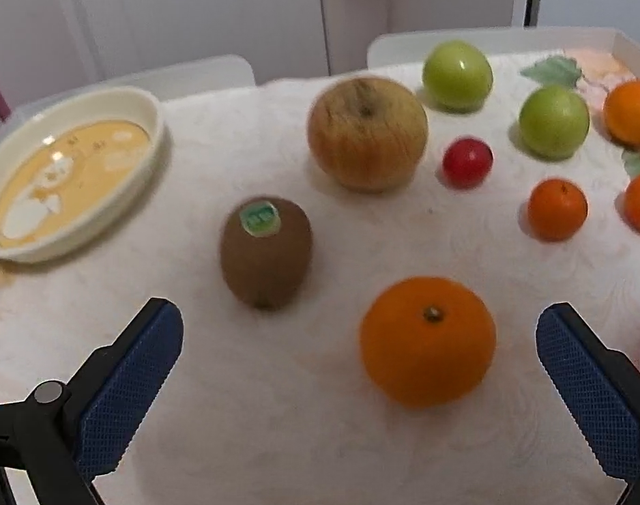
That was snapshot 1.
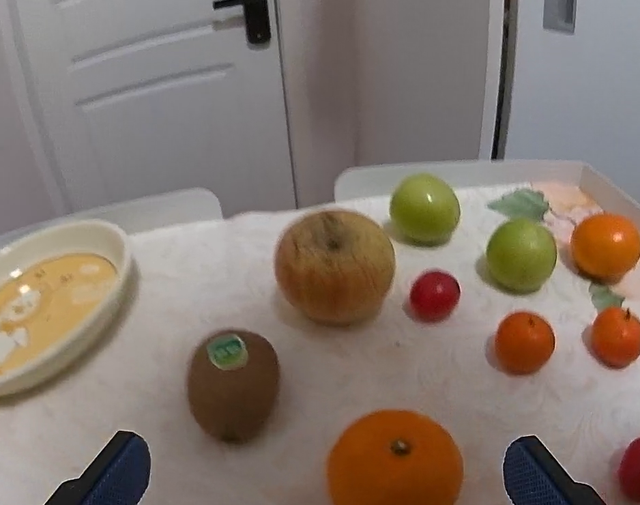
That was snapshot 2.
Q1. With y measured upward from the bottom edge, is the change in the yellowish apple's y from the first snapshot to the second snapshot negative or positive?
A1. negative

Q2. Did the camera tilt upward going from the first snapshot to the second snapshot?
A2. yes

